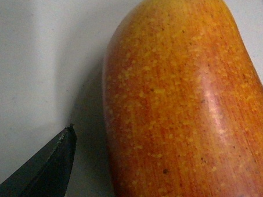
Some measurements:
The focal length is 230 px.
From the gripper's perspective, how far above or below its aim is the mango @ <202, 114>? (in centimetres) Up by 3.3 centimetres.
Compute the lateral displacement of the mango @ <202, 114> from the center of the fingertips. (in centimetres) Right by 0.5 centimetres.
